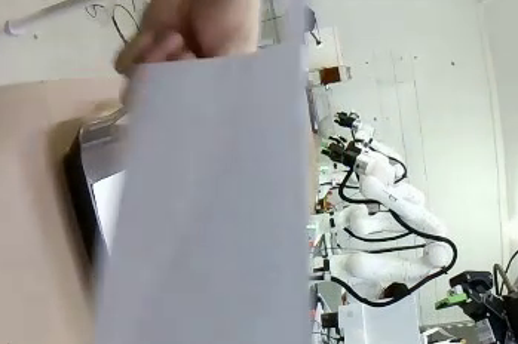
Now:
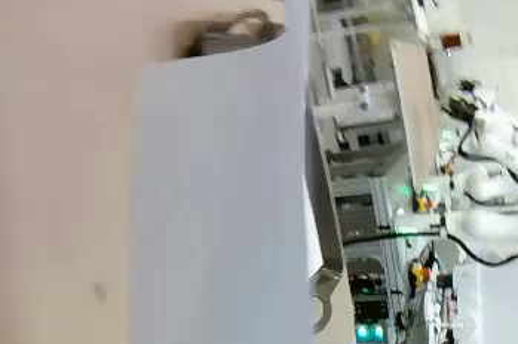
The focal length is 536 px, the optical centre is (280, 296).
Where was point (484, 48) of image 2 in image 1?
[362, 79]
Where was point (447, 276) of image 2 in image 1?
[332, 315]
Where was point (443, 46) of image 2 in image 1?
[321, 80]
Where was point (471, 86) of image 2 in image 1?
[349, 121]
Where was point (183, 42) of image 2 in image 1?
[61, 148]
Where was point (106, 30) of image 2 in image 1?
out of view
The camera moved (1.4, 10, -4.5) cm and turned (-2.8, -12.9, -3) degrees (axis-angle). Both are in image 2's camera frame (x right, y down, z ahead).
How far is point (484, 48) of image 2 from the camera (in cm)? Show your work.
Match in image 1: (362, 79)
Lens distortion: too large to triangulate
Depth ≈ 445.1 cm
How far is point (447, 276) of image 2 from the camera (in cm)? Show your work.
Match in image 1: (332, 315)
Lens distortion: too large to triangulate
Depth ≈ 253.4 cm
